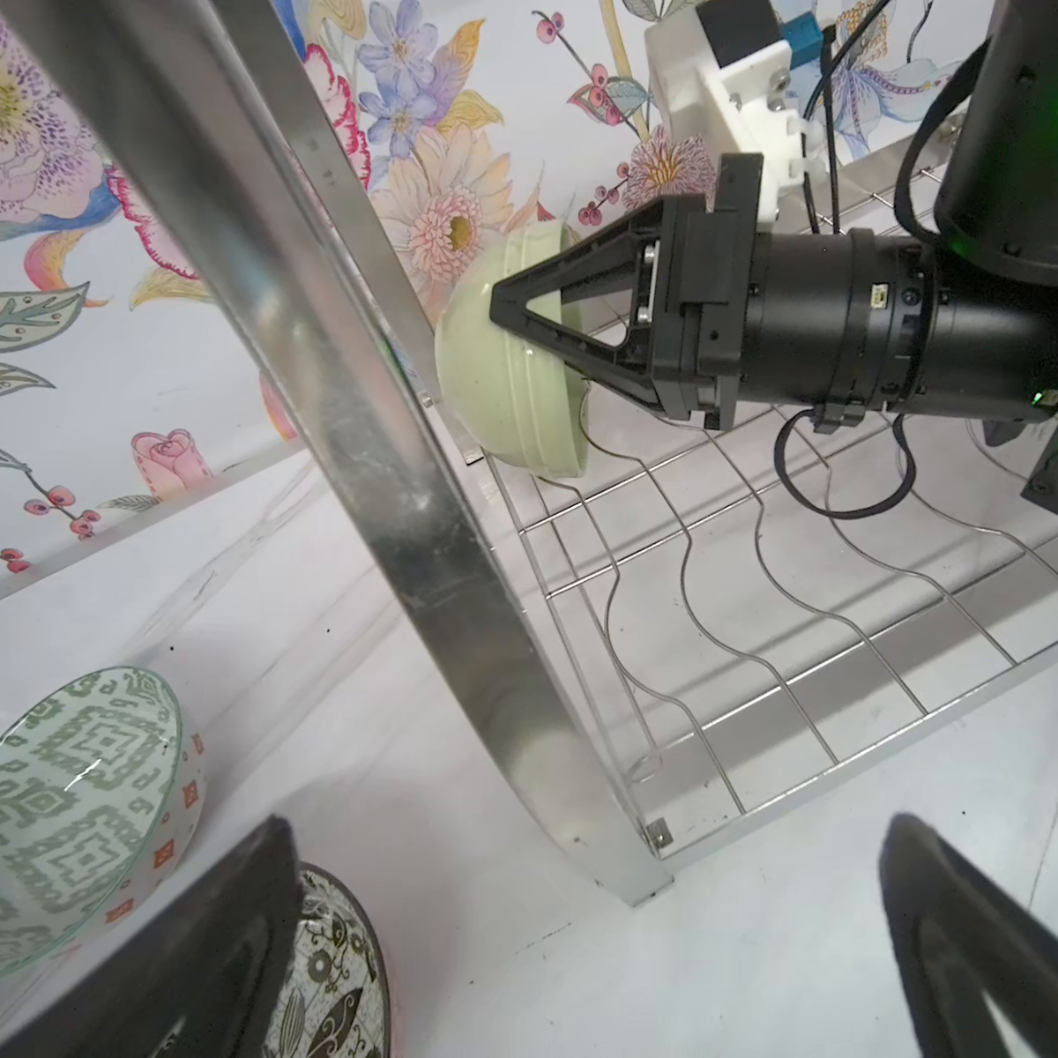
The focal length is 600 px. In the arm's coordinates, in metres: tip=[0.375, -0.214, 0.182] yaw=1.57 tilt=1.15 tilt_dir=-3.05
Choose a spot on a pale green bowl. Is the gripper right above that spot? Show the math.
Pale green bowl: at (486, 404)
Where the gripper would land: (683, 952)
Offset right in the picture: about -0.059 m
Offset up in the picture: about 0.184 m
Picture right, in the arm's axes = (cos(yaw), sin(yaw)) = (cos(1.57), sin(1.57)) = (0.001, 1.000)
Picture up, in the arm's axes = (-sin(yaw), cos(yaw)) = (-1.000, 0.001)
Move = offset right * picture right + offset up * picture up = -0.059 * (0.001, 1.000) + 0.184 * (-1.000, 0.001) = (-0.184, -0.059) m
Target = tip + move = (0.375, -0.214) + (-0.184, -0.059) = (0.191, -0.273) m
Distance to move = sqrt((-0.184)^2 + (-0.059)^2) = 0.193 m
Lined up (within 0.02 m)? 0.193 >= 0.02, so no
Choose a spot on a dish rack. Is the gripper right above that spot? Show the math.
Dish rack: at (384, 439)
Where the gripper would land: (683, 952)
Offset right in the picture: about -0.028 m
Offset up in the picture: about 0.057 m
Picture right, in the arm's axes = (cos(yaw), sin(yaw)) = (cos(1.57), sin(1.57)) = (0.001, 1.000)
Picture up, in the arm's axes = (-sin(yaw), cos(yaw)) = (-1.000, 0.001)
Move = offset right * picture right + offset up * picture up = -0.028 * (0.001, 1.000) + 0.057 * (-1.000, 0.001) = (-0.057, -0.028) m
Target = tip + move = (0.375, -0.214) + (-0.057, -0.028) = (0.318, -0.242) m
Distance to move = sqrt((-0.057)^2 + (-0.028)^2) = 0.064 m
Lined up (within 0.02 m)? 0.064 >= 0.02, so no
